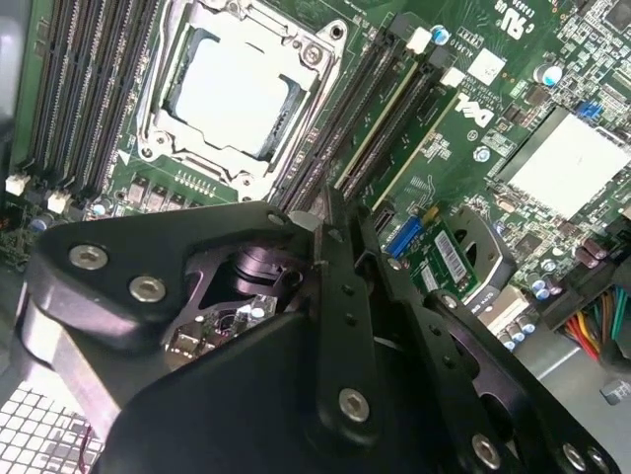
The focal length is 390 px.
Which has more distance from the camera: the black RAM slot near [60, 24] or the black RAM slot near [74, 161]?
black RAM slot near [74, 161]
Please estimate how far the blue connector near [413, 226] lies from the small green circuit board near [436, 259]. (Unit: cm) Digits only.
3.2
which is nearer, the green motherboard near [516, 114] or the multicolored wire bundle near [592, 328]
green motherboard
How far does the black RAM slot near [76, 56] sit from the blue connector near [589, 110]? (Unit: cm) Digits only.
23.3
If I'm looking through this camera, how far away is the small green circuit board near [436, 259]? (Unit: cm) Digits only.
18.4
